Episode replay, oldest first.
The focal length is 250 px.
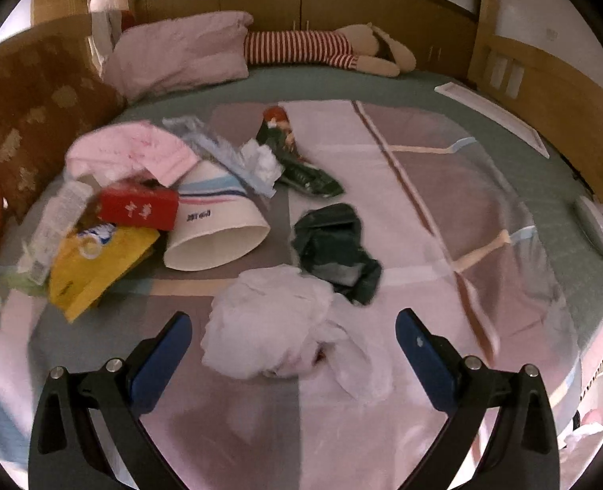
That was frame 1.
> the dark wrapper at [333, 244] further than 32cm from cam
No.
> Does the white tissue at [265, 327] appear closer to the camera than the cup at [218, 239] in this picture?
Yes.
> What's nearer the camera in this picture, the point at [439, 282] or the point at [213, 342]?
The point at [213, 342].
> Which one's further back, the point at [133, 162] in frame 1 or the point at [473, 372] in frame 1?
The point at [133, 162] in frame 1.
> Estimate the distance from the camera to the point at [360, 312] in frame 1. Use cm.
17.3cm.
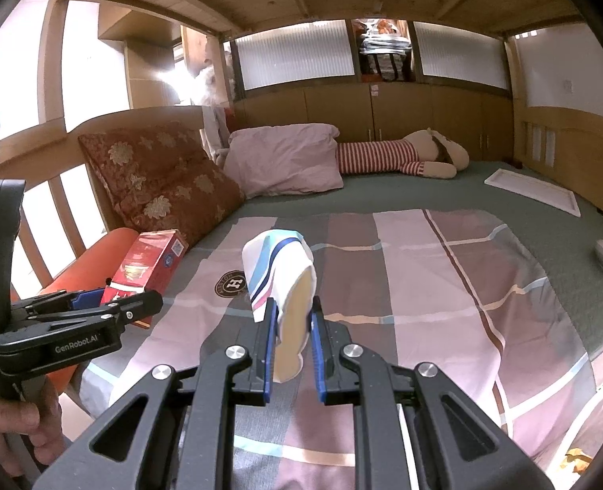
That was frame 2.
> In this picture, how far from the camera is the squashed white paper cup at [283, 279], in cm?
11.6cm.
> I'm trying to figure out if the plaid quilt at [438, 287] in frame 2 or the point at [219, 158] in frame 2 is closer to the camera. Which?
The plaid quilt at [438, 287] in frame 2.
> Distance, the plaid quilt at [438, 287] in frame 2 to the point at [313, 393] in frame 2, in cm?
27.3cm.
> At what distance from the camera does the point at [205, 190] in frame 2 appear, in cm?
68.4cm.
